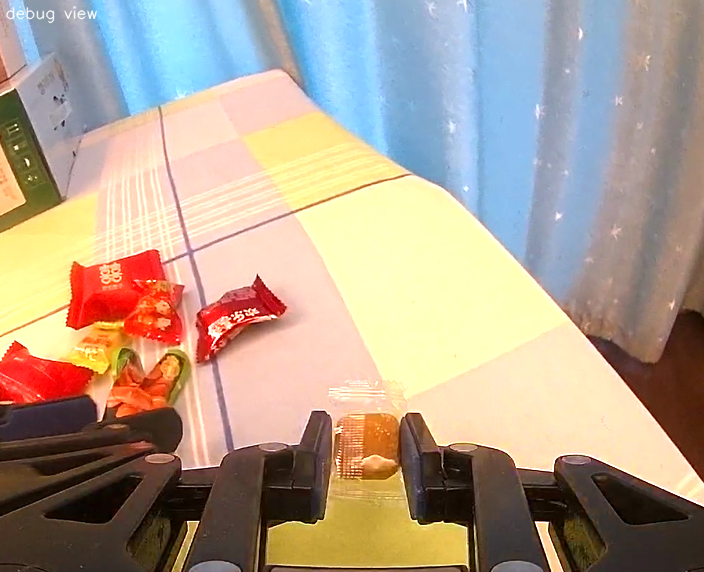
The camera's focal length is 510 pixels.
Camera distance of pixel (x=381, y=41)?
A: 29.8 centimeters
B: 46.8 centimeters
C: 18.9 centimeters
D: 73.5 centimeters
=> D
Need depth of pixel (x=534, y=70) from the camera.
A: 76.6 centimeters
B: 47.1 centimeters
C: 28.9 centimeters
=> A
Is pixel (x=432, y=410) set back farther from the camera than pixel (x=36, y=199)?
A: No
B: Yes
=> A
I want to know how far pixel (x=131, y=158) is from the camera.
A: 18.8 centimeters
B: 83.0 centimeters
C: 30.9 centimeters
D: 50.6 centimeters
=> D
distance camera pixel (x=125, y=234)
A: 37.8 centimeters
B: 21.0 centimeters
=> A
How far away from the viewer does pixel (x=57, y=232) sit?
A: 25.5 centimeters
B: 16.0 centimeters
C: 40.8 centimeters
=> C
